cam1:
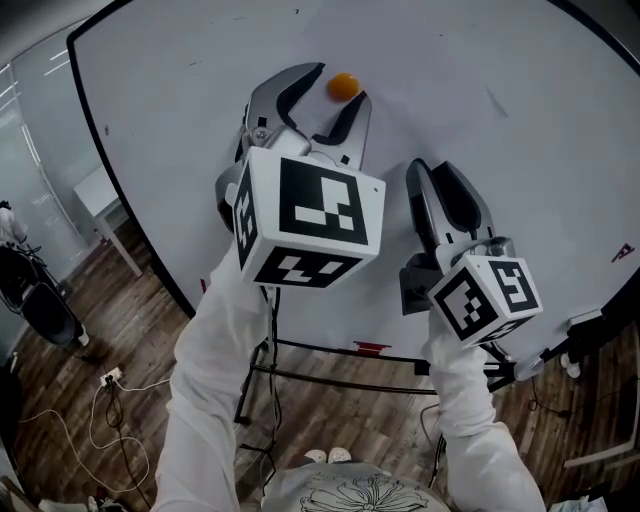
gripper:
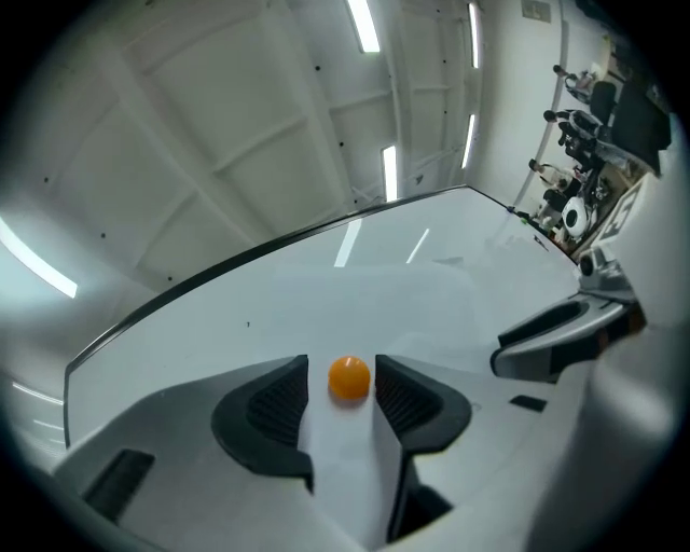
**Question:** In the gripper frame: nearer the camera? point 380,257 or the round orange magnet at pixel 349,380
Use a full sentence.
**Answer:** Of the two, point 380,257 and the round orange magnet at pixel 349,380, the one nearest the camera is the round orange magnet at pixel 349,380.

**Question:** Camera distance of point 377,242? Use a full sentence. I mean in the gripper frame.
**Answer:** Point 377,242 lies at roughly 218 mm from the camera.

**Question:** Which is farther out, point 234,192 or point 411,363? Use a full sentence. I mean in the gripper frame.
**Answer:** Comparing point 234,192 with point 411,363, the object at greater depth is point 234,192.

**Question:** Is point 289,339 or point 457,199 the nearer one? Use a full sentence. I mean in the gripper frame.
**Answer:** Of point 289,339 and point 457,199, the shallower in depth is point 289,339.

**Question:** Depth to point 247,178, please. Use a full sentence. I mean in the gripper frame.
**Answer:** Point 247,178 lies at roughly 1766 mm from the camera.

